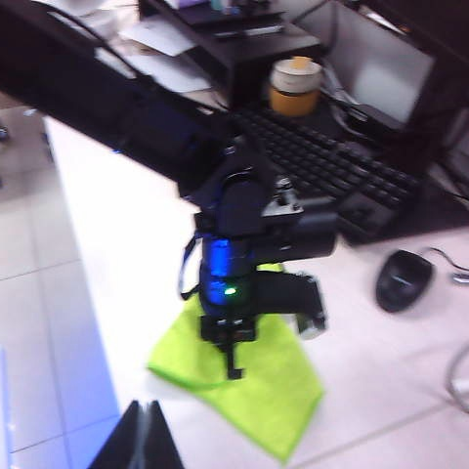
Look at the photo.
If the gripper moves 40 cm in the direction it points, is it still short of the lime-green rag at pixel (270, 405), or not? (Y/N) N.
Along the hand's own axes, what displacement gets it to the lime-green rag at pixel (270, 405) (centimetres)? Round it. Right by 9 cm / down by 33 cm / forward by 25 cm.
